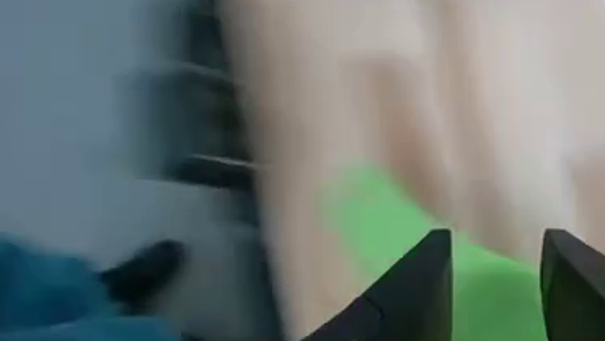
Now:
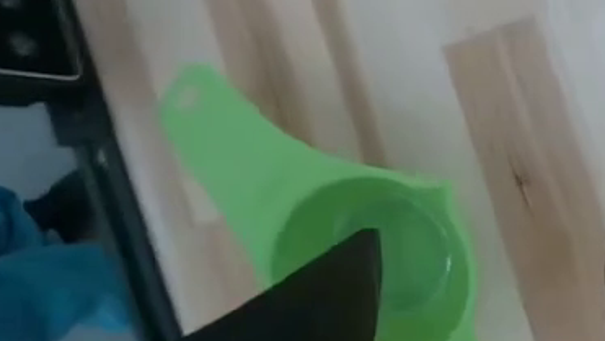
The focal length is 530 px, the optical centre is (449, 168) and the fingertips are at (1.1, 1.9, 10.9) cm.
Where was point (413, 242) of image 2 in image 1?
[533, 331]
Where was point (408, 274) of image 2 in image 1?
out of view
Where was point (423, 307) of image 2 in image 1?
out of view
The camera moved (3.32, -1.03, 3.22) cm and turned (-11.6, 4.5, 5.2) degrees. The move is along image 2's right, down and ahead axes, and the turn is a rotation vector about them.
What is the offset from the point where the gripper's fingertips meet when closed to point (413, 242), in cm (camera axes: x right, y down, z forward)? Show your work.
In image 1: (533, 331)
Lens distortion: small
Corrected for the turn = (533, 331) rotated by (11.6, -4.5, -5.2) degrees = (497, 212)
Shift in x = 497 - 413 = 84 px
Pixels from centre = 497 - 449 = 48 px
Depth = (focal length · move right - pixels from centre · move ahead) / shift = (530 · 3.32 - 48 · 3.22) / 84 = (1759.6 - 154.56) / 84 = 1605.04 / 84 = 19.1 cm
Right of the camera = (x - centre x) · depth / focal length = (413 - 449) · 19.1 / 530 = -1.3 cm
Down from the camera = (y - centre y) · depth / focal length = (242 - 168) · 19.1 / 530 = 2.7 cm
Offset = (right, down, depth) - fingertips = (-1.3, 2.7, 19.1) - (1.1, 1.9, 10.9) = (-2.4, 0.8, 8.2) cm
Would closing now pinch that exact spot? no
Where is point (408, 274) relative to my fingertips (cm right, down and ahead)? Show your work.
In image 1: out of view, so can't triangulate
Depth ≈ 19.1 cm
Right of the camera = (x - centre x) · depth / focal length = (408 - 449) · 19.1 / 530 = -1.5 cm
Down from the camera = (y - centre y) · depth / focal length = (274 - 168) · 19.1 / 530 = 3.8 cm
Offset = (right, down, depth) - fingertips = (-1.5, 3.8, 19.1) - (1.1, 1.9, 10.9) = (-2.6, 1.9, 8.2) cm
Would closing now pinch that exact spot? no
